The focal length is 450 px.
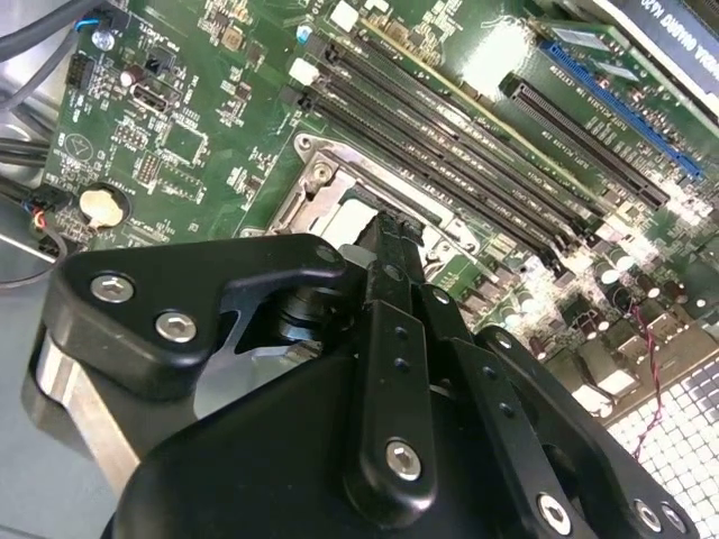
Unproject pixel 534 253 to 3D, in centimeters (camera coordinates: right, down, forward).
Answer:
(8.6, -0.7, 21.6)

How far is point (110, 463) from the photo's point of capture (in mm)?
65

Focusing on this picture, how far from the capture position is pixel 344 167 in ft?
0.64

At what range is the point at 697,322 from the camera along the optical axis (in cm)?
21.5

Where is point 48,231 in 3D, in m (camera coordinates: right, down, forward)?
(-0.142, -0.016, 0.202)

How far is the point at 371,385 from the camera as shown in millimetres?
74

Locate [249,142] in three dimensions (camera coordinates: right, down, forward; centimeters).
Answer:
(-4.7, -5.5, 19.5)

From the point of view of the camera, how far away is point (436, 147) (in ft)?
0.63

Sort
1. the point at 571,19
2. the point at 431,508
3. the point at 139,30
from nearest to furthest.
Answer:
the point at 431,508 < the point at 571,19 < the point at 139,30

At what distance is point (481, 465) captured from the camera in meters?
0.07

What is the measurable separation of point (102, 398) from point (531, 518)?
0.06 meters

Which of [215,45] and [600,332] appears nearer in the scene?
[215,45]

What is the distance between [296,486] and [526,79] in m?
0.18

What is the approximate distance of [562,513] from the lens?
6.5 centimetres

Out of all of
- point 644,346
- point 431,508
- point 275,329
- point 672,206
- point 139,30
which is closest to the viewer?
point 431,508

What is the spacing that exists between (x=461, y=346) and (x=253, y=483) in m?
0.06

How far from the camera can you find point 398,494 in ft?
0.19

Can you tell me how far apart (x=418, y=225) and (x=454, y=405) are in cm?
13.3

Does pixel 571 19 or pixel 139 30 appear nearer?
pixel 571 19

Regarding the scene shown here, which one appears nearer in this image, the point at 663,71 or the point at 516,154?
the point at 663,71

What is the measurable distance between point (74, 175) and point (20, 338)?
0.08 metres

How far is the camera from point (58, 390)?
72mm

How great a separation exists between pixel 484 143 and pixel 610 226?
0.219 ft
